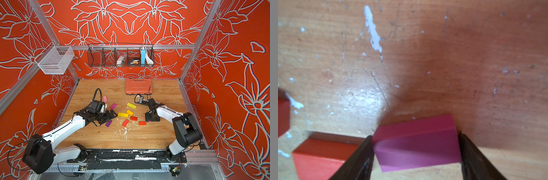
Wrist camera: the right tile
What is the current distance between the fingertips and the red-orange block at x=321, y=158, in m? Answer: 0.076 m
